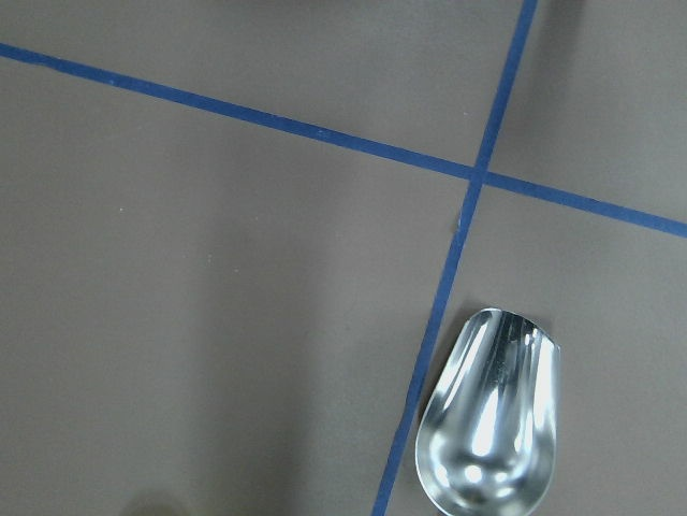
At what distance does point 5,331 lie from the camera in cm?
39.5

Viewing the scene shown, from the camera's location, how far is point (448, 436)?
1.192 ft

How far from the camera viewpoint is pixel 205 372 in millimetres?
389

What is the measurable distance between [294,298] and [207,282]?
6.9 centimetres

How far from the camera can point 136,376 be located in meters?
0.39

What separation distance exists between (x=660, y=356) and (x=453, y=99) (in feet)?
0.81

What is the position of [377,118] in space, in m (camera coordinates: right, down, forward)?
(0.024, -0.102, 0.369)

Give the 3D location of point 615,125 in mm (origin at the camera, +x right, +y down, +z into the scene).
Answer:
(198, -96, 362)

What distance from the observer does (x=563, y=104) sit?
1.189 ft

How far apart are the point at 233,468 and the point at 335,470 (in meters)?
0.08

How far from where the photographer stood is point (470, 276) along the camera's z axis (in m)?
0.37

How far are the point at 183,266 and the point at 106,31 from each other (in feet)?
0.61

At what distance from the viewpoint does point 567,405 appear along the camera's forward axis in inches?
14.91

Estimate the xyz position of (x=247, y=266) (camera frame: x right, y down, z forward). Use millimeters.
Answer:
(-75, 7, 382)

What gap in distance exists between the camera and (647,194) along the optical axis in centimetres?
36.4

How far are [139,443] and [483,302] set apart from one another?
0.962 ft

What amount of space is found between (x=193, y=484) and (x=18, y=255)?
0.748 ft

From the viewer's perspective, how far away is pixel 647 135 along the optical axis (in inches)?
14.22
